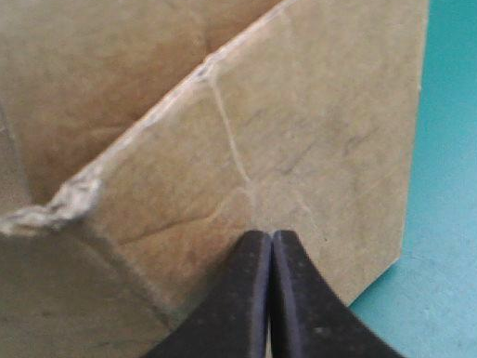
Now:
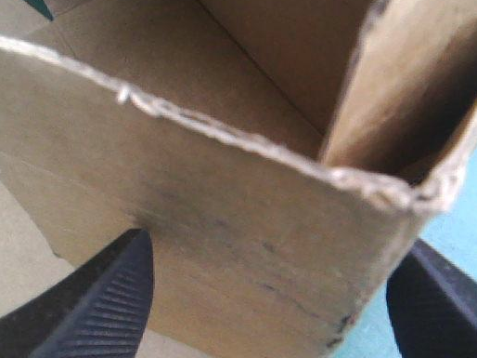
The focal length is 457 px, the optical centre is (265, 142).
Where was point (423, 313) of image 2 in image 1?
on the gripper
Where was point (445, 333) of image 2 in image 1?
on the gripper
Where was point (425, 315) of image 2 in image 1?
on the gripper
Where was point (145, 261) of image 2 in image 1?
on the gripper
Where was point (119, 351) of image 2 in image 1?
on the gripper
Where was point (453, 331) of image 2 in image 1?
on the gripper
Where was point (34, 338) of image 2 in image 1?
on the gripper
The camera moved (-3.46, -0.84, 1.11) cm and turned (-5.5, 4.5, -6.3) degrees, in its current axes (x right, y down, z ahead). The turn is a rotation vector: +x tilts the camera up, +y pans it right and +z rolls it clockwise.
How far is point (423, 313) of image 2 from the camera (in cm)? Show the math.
In image 1: it moves with the camera, so can't triangulate
Depth: about 9.8 cm
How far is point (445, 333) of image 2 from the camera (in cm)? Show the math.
In image 1: it moves with the camera, so can't triangulate
Depth: about 8.8 cm
